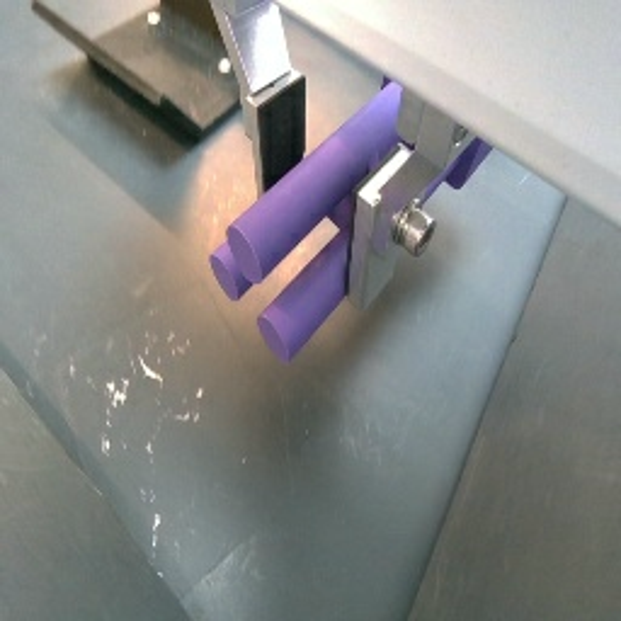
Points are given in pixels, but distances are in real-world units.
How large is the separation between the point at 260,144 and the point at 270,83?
0.59 inches

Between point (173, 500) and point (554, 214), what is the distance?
255 mm

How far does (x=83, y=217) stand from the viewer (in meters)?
0.212

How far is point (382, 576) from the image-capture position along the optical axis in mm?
143

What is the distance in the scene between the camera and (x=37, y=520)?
121mm

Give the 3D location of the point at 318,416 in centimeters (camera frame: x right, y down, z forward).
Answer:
(0.7, 3.6, 17.0)

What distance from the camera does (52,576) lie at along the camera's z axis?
0.112 m

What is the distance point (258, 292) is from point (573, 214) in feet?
0.622

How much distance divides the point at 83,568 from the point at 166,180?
16.5cm

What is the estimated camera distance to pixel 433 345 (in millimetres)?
191

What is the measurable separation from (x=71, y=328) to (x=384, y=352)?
0.152m

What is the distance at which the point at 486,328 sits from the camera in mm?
198

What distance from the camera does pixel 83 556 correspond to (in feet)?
0.396

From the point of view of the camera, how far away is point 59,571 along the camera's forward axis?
11.4 cm

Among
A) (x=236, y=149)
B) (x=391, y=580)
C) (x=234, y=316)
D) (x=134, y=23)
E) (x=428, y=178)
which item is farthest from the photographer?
(x=134, y=23)

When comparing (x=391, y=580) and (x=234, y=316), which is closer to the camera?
(x=391, y=580)

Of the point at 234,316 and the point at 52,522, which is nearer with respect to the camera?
the point at 52,522

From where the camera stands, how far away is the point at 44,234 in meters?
0.205

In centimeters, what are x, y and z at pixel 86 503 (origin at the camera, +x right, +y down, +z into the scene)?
(-7.7, 5.2, 13.4)

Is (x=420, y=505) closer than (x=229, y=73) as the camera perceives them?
Yes

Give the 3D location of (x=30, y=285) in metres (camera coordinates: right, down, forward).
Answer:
(-0.138, -0.010, 0.190)

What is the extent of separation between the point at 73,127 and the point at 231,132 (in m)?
0.103

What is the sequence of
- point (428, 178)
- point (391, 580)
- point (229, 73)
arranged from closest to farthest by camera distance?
point (428, 178) < point (391, 580) < point (229, 73)
